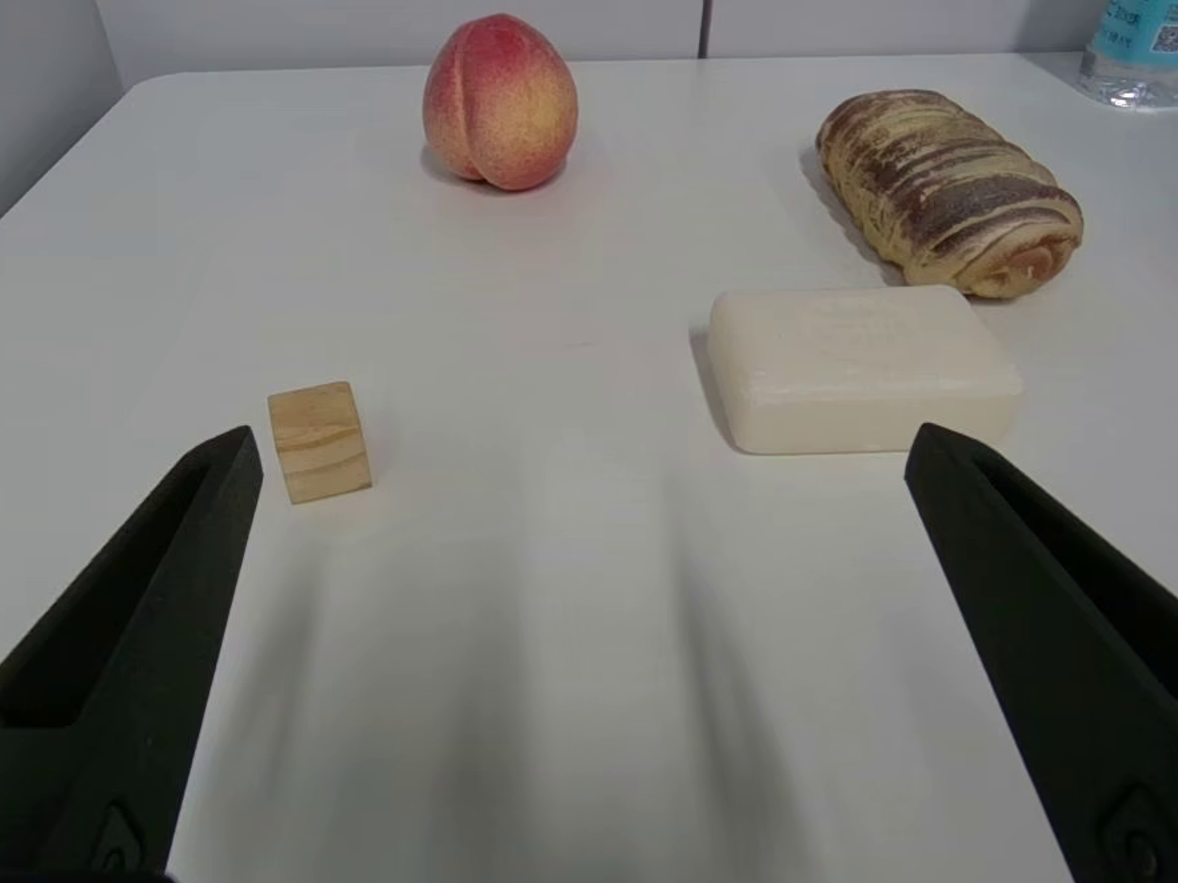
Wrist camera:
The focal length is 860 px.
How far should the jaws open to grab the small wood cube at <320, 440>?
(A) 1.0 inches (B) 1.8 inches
(A)
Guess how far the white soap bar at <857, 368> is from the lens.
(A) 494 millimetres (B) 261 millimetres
(B)
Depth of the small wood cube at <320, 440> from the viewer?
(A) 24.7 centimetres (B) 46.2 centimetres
(A)
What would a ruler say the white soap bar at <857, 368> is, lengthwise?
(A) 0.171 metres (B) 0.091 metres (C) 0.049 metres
(B)
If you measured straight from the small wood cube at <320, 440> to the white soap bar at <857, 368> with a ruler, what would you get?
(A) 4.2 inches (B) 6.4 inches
(B)
